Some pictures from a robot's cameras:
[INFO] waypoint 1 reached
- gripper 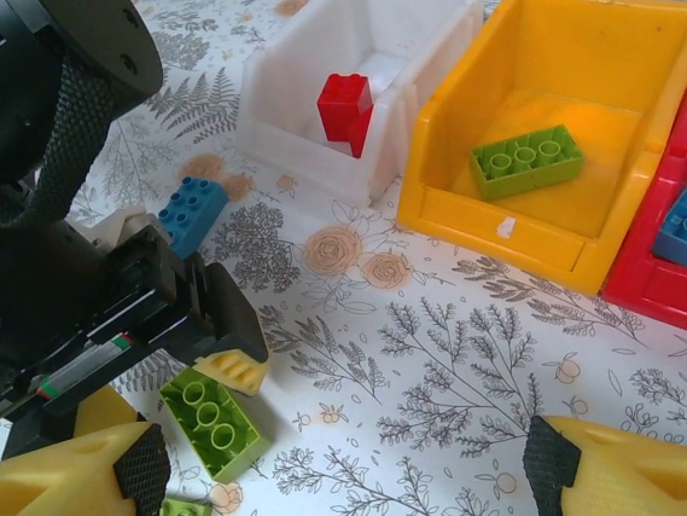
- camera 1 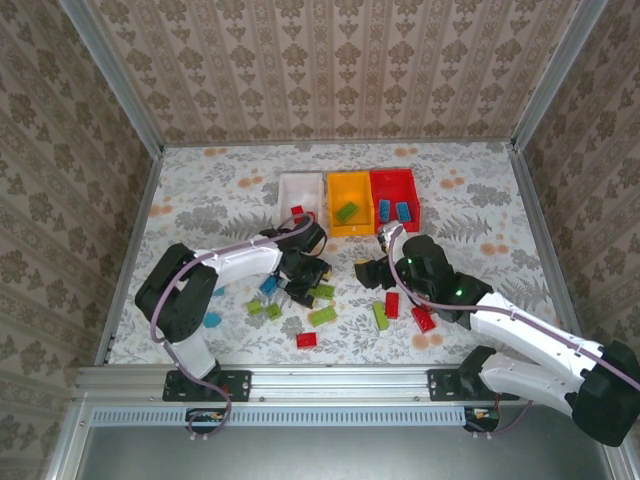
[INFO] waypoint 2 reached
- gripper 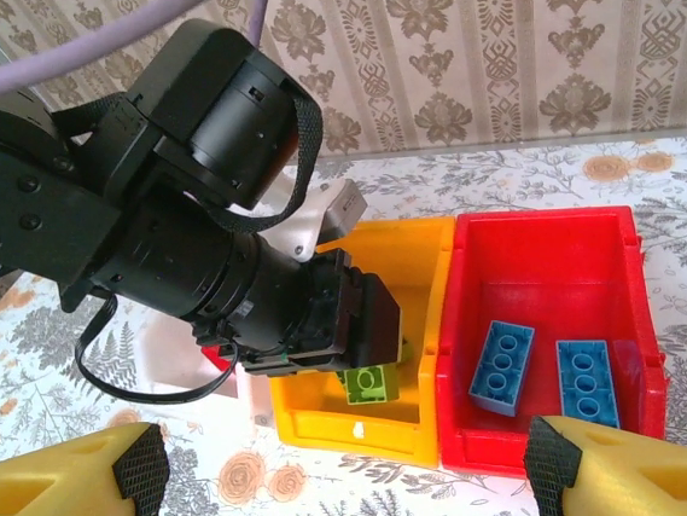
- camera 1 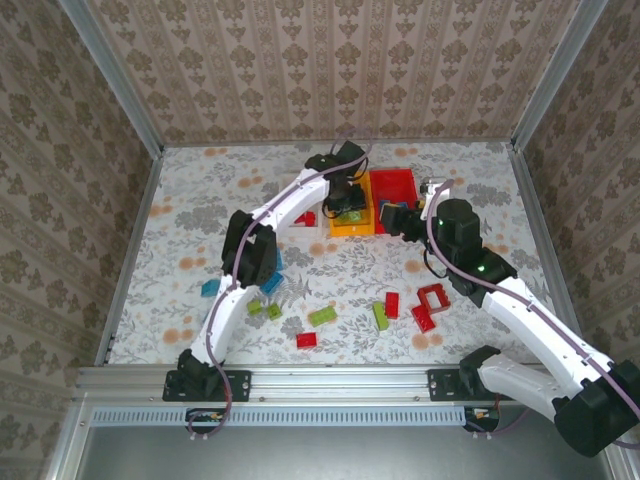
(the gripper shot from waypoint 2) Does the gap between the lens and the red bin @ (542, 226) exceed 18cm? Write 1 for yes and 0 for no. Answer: 1
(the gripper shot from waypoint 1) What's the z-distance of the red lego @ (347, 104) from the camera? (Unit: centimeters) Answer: That's 34.1cm.
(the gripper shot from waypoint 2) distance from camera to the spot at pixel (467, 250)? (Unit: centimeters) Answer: 35.6cm or so.
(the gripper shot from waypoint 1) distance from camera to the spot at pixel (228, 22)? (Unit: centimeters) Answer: The camera is 51.7cm from the spot at pixel (228, 22).
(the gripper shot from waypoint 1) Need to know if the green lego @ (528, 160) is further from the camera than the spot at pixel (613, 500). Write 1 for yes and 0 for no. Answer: 1
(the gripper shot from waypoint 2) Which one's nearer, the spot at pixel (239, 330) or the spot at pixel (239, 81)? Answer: The spot at pixel (239, 81) is closest.
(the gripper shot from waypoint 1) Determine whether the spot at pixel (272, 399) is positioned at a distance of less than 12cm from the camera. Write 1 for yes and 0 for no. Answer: 0
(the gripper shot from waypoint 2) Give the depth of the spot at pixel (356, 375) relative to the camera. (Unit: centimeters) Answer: Roughly 32.9cm.
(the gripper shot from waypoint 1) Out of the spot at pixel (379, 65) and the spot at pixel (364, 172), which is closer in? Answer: The spot at pixel (364, 172) is closer.
